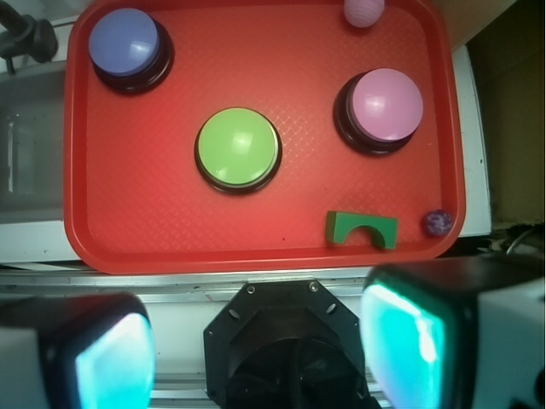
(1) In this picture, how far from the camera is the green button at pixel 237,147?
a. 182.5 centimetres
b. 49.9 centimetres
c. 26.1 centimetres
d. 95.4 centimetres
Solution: c
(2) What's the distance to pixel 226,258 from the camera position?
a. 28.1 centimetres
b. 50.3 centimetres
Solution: a
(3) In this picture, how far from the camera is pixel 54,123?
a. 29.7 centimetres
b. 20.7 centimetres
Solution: a
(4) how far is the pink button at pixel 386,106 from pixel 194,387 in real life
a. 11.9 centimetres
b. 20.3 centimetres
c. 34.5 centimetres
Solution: c
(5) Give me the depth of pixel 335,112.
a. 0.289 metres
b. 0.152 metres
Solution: a
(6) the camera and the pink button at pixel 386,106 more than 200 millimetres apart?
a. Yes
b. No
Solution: a
